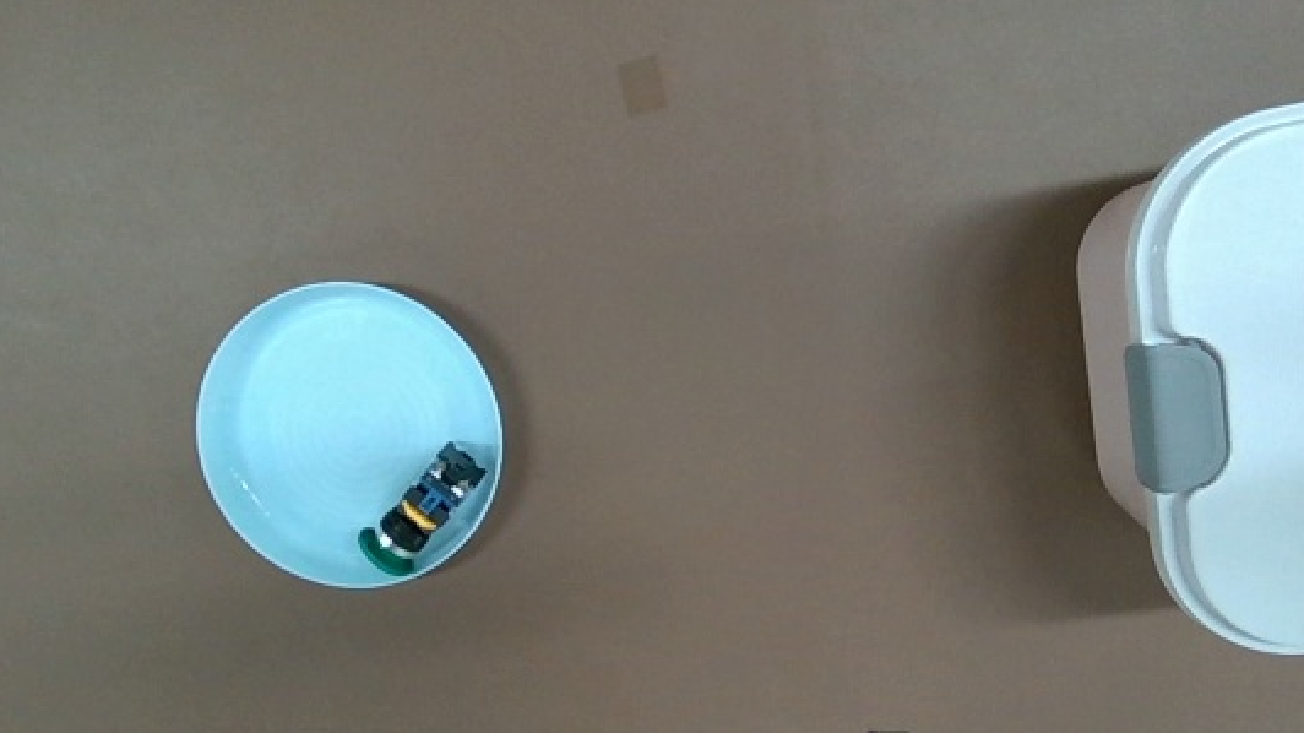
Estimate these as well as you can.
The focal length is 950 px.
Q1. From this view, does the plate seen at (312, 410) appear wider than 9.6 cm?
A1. Yes.

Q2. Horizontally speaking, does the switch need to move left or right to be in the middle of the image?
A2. right

